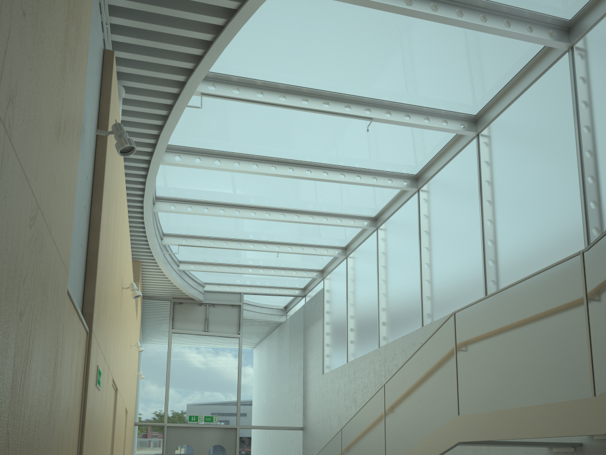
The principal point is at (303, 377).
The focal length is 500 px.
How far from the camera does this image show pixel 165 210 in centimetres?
928

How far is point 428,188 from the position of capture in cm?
862

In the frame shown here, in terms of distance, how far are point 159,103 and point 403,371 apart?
4.32 m

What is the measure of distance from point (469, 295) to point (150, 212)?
5485 millimetres

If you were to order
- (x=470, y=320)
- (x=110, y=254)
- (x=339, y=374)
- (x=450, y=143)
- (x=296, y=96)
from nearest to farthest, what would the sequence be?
(x=110, y=254), (x=470, y=320), (x=296, y=96), (x=450, y=143), (x=339, y=374)

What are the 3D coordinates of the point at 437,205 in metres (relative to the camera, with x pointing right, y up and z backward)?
(2.22, 2.85, -8.30)

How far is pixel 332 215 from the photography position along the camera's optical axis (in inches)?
405

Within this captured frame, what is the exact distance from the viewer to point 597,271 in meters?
3.31

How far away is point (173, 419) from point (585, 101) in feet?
37.3

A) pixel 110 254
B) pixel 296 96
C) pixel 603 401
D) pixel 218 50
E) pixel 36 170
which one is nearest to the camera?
pixel 36 170

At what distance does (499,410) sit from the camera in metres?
4.14

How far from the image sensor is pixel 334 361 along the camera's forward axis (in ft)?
41.3

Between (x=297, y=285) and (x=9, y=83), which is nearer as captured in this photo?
(x=9, y=83)

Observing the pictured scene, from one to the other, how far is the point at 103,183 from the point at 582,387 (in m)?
3.53

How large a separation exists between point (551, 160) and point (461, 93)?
1.71 meters

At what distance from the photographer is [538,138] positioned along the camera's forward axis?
20.1ft

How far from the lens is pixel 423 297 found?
28.1 ft

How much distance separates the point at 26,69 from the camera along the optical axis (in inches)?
56.1

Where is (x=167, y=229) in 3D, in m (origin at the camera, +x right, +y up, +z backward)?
(-2.87, 3.16, -10.69)

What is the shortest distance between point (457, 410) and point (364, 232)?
24.0 ft

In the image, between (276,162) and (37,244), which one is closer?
(37,244)

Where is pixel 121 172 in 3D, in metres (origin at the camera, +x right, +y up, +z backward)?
(-1.72, 1.96, -4.78)

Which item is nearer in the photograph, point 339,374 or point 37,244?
point 37,244
